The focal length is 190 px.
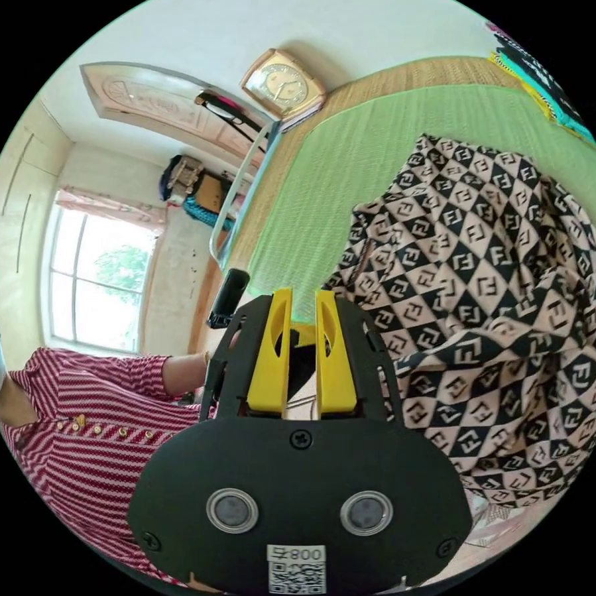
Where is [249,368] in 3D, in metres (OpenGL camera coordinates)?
(-0.020, -0.029, -0.071)

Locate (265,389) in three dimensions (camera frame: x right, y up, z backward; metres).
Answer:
(-0.012, -0.034, -0.065)

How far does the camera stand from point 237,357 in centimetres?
7.5

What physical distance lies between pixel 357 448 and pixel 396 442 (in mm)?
13

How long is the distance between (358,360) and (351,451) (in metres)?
0.04

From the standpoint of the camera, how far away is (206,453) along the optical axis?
38 mm

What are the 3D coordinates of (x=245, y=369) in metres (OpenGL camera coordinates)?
(-0.021, -0.029, -0.071)

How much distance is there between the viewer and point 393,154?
0.794ft

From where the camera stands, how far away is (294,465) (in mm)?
38

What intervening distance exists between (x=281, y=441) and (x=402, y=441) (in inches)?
1.44

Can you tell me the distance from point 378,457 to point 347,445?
0.40 inches

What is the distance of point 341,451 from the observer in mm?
41

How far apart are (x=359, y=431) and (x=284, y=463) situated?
2.4 centimetres

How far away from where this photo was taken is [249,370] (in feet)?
0.23

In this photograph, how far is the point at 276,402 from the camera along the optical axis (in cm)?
6.1

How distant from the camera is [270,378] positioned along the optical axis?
6.9cm

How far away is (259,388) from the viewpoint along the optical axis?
65 mm
